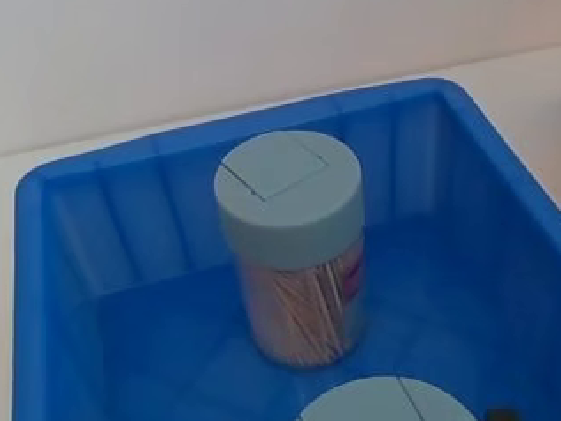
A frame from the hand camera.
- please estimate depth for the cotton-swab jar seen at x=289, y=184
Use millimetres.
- 220 millimetres.
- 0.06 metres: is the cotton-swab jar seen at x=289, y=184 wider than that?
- No.
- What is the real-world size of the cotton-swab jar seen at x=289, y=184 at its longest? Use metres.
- 0.088 metres.
